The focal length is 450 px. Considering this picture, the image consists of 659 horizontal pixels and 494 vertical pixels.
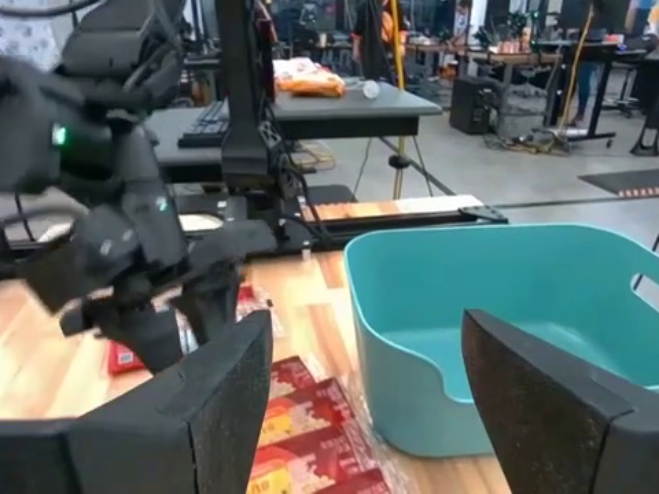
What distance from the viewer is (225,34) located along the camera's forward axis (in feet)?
1.661

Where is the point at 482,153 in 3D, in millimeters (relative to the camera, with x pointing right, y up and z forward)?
(1382, 849, 3999)

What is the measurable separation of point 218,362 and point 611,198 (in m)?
3.553

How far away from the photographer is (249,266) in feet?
2.029

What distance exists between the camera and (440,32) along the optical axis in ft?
16.475

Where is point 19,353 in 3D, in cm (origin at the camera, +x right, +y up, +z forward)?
(-32.5, -11.2, 46.0)

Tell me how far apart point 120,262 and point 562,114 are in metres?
4.694

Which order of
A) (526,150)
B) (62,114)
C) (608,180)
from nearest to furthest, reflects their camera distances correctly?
(62,114) → (608,180) → (526,150)

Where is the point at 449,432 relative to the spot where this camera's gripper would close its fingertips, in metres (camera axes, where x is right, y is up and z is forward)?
(0.076, -0.115, 0.210)

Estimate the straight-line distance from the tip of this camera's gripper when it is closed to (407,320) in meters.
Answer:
0.376

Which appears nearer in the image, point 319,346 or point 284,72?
point 319,346

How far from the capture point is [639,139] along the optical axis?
401.9cm

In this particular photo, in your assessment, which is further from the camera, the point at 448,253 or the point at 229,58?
the point at 229,58

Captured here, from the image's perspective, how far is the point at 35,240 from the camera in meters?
0.665

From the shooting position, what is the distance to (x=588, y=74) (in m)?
3.981

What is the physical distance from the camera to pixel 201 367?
73 millimetres

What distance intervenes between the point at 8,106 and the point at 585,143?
16.015ft

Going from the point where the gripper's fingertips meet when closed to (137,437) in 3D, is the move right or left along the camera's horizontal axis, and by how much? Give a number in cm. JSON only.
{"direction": "left", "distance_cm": 3.0}

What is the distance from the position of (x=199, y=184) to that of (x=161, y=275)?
66.6 cm

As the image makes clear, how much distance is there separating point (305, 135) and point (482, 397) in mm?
890

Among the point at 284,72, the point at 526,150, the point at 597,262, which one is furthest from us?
the point at 526,150

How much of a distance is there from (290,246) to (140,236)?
369 mm

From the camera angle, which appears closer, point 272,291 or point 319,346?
point 319,346

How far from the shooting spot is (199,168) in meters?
0.886

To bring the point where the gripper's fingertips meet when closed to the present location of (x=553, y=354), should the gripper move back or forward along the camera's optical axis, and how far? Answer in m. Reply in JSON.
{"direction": "back", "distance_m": 0.030}

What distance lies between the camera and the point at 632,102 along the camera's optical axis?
490.6cm

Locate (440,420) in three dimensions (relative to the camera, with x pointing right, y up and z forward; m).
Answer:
(0.078, -0.122, 0.311)
